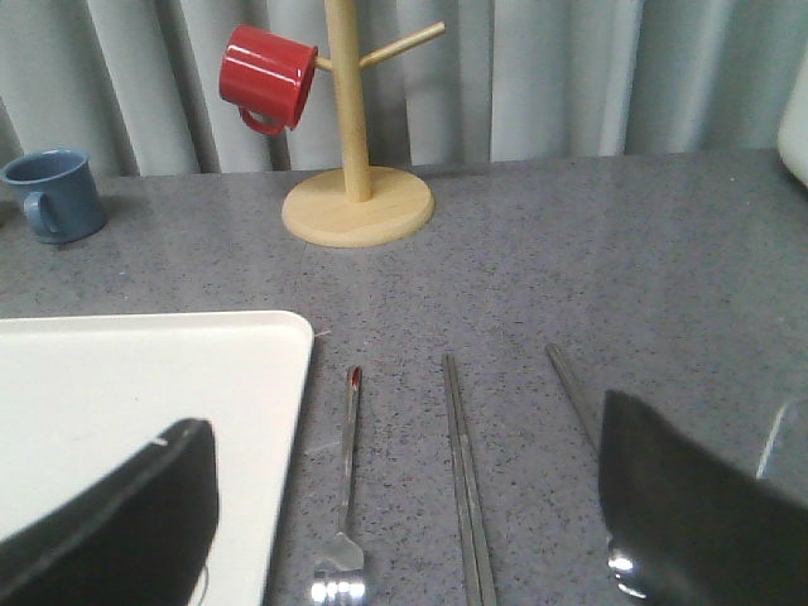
Prompt: If the screen darkens row by row starting at the bottom, which of the silver fork at (337, 583) or the handle at (355, 373) goes dark first?
Response: the silver fork

Prompt: With col = int(2 * x / width), which index would the tray at (91, 385) get, column 0 or column 1?
Response: column 0

